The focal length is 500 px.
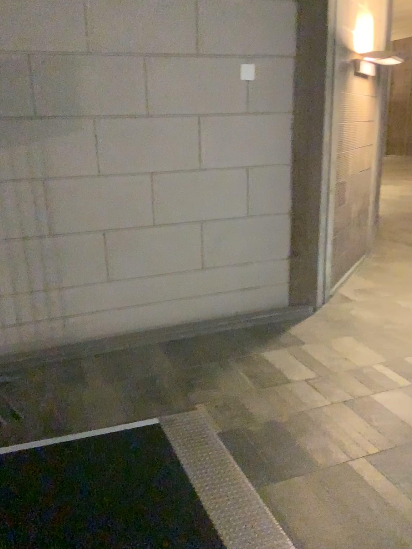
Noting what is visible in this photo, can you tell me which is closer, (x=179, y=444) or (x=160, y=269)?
(x=179, y=444)

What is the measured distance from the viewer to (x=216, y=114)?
373cm

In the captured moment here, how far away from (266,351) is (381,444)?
121 cm

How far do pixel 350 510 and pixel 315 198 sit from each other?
8.25ft

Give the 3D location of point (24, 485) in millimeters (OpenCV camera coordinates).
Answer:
(-798, 924, 2210)

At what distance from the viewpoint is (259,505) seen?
2142 millimetres

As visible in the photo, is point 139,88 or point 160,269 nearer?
point 139,88

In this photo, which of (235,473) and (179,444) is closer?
(235,473)

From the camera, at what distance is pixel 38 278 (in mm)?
3576

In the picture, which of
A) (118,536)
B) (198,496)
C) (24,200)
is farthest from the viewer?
(24,200)

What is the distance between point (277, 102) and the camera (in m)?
3.89

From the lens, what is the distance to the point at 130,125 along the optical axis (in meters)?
3.52

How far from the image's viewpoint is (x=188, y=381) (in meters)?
3.22

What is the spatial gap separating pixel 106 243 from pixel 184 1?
179cm

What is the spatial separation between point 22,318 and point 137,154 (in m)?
1.45

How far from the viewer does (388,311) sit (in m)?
4.26

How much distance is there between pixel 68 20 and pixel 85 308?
2000 mm

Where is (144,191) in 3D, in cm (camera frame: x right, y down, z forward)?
(-46, -62, 369)

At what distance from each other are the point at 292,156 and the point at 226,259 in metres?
1.00

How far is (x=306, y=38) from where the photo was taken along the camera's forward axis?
3770mm

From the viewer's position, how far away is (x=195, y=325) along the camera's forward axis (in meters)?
4.05

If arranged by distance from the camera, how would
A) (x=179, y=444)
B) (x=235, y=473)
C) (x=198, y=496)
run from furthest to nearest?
(x=179, y=444), (x=235, y=473), (x=198, y=496)

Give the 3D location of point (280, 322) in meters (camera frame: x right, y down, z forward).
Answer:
(0.61, 0.40, 4.09)
